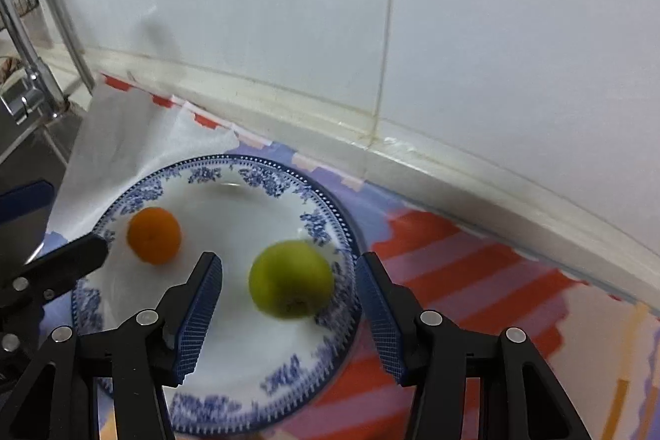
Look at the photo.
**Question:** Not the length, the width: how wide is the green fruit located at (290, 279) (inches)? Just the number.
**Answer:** 1.9

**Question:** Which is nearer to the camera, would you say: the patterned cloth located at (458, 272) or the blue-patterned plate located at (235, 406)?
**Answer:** blue-patterned plate

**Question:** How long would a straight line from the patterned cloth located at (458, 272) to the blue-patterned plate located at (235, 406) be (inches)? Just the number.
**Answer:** 6.8

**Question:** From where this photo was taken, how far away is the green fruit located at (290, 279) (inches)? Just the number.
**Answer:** 6.2

